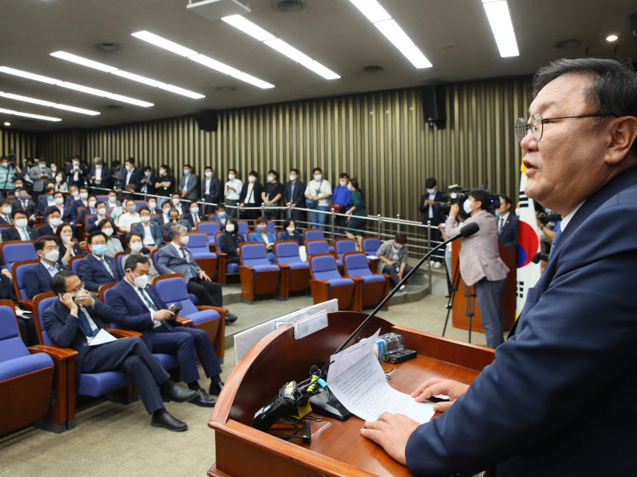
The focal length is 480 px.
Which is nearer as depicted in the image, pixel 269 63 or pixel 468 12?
pixel 468 12

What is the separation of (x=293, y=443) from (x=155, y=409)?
2389 millimetres

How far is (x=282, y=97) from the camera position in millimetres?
10318

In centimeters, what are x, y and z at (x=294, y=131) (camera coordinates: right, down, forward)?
(-54, -244, 1086)

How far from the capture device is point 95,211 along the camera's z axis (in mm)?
8713

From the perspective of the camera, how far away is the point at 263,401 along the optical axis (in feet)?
3.68

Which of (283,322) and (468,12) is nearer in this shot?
(283,322)

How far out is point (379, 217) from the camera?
26.0 feet

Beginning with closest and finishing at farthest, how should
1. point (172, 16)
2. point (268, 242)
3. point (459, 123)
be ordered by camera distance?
point (172, 16), point (268, 242), point (459, 123)

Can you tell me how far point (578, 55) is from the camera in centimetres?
729

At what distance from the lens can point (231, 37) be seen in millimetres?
6731

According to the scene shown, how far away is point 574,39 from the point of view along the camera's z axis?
21.6 feet

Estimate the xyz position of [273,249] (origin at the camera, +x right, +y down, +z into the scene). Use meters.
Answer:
(-0.63, 0.15, 6.62)

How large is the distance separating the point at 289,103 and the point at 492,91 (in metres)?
4.41

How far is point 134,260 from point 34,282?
0.96m

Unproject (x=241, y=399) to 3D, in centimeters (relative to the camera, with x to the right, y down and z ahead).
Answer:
(-17, 35, 102)

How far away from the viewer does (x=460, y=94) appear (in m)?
8.97

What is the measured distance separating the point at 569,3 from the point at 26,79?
910cm

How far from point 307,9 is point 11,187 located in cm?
814

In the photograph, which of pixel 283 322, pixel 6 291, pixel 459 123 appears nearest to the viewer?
pixel 283 322

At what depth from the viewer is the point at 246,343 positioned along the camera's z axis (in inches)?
49.0

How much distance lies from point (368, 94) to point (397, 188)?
2085 mm

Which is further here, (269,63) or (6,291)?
(269,63)
